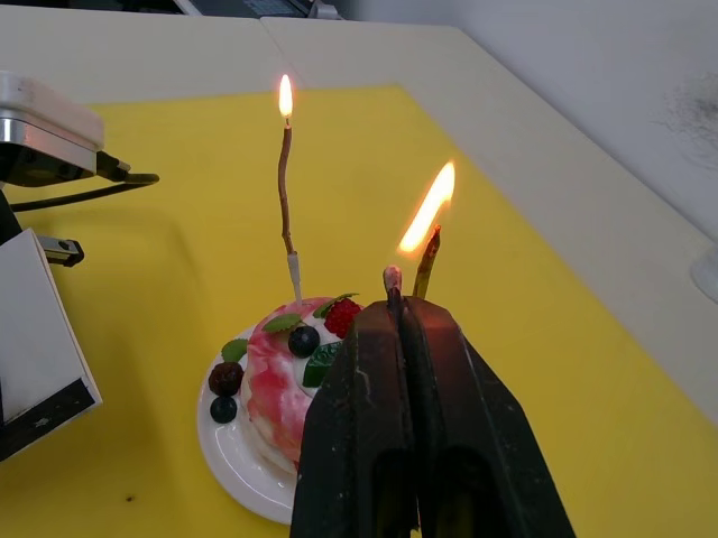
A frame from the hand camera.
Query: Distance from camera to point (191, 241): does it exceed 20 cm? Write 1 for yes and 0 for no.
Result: 1
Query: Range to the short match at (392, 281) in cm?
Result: 10.9 cm
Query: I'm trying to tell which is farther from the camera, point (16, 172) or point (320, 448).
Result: point (16, 172)
